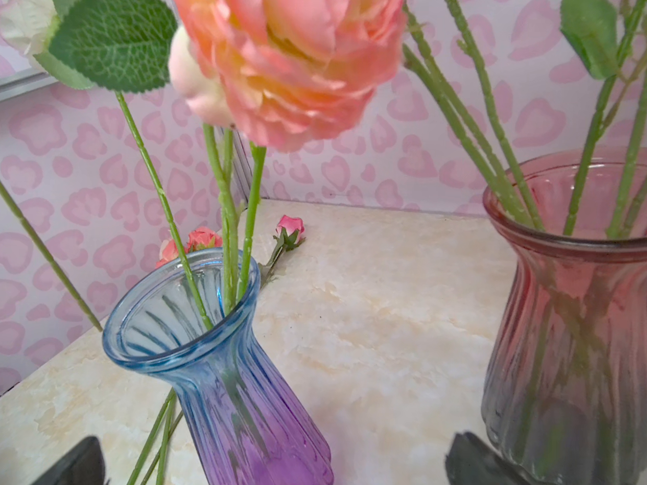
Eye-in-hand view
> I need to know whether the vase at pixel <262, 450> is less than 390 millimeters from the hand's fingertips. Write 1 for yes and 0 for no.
1
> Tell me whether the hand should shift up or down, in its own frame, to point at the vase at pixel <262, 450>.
down
